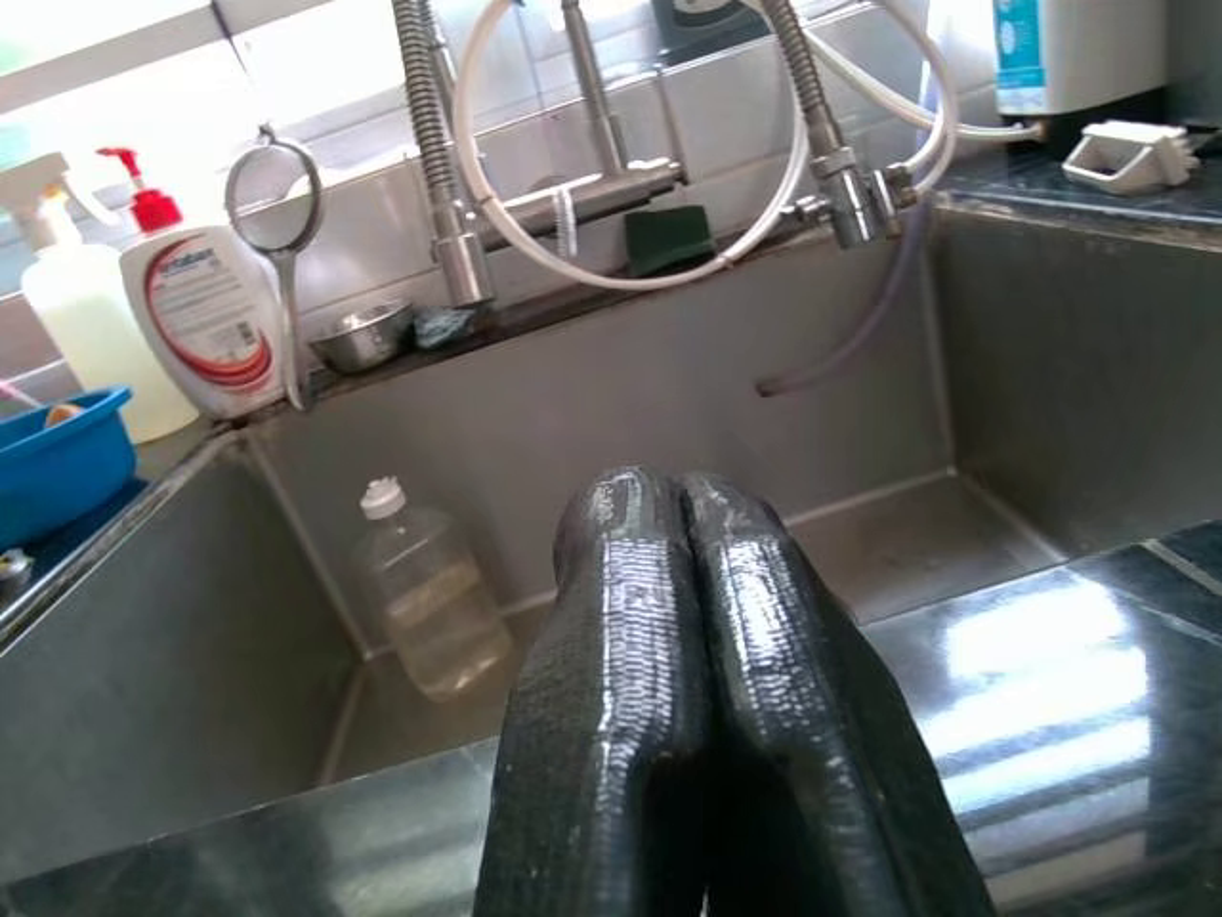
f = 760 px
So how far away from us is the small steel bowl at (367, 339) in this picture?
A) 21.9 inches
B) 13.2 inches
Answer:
A)
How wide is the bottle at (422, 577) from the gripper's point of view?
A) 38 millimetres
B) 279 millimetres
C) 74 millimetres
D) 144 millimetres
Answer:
C)
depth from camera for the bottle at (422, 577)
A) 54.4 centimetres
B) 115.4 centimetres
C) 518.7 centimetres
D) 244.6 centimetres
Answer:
A)
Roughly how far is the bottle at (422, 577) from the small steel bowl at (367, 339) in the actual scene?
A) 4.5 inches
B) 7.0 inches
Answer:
B)
